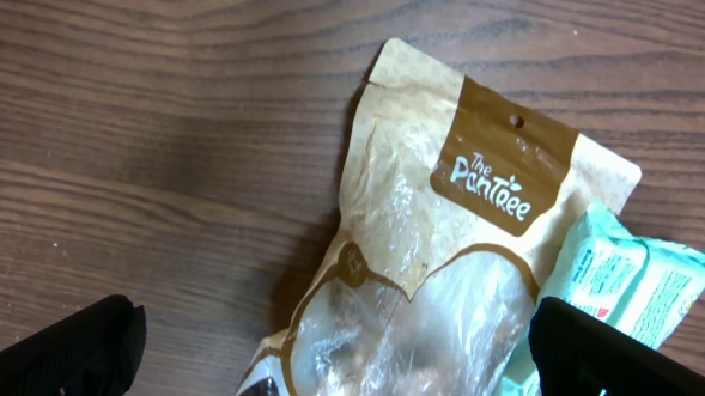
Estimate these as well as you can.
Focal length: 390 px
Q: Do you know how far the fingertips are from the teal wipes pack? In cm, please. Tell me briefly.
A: Straight-line range from the fingertips to the teal wipes pack: 17 cm.
